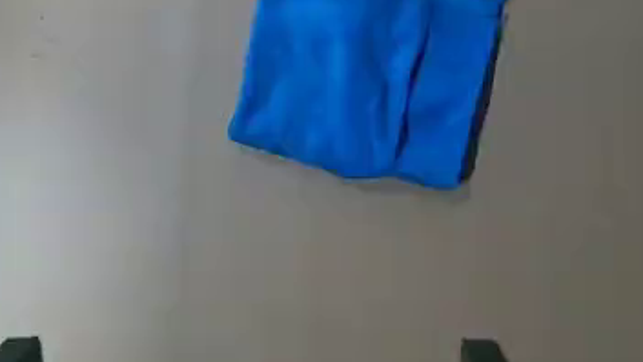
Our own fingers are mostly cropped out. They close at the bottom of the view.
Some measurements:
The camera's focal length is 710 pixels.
what correction lines the end effector up with the cloth near (x=372, y=68)? horizontal and vertical
(Unit: centimetres) -> right by 6 centimetres, up by 4 centimetres
how far till the fingertips are even with the cloth near (x=372, y=68)
(Unit: centimetres) -> approx. 35 centimetres
